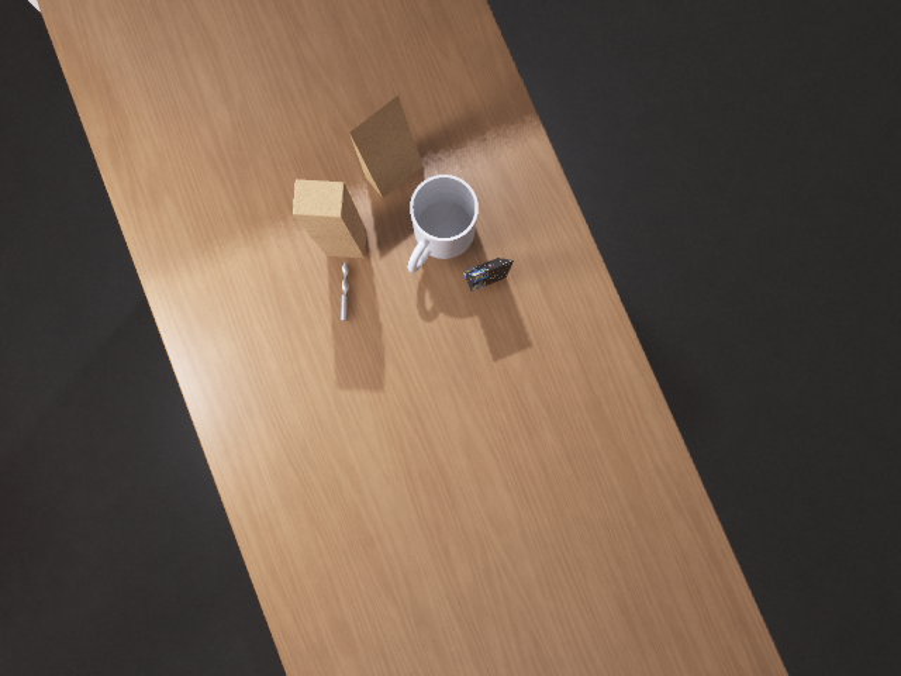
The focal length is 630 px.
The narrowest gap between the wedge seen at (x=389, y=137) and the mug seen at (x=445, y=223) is 4 centimeters.
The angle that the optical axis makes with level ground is 84 degrees.
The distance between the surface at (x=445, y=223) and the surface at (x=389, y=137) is 13 centimeters.
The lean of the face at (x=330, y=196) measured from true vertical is 90 degrees.
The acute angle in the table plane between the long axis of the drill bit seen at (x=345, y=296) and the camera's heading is 1 degree.
